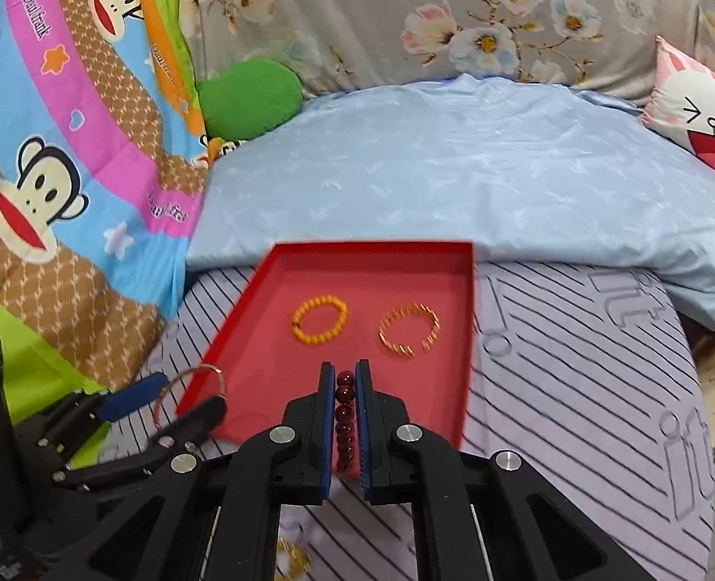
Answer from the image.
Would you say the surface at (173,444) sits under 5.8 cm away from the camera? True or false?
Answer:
False
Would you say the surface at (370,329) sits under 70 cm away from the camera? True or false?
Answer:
True
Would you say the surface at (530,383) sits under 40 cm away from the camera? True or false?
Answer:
True
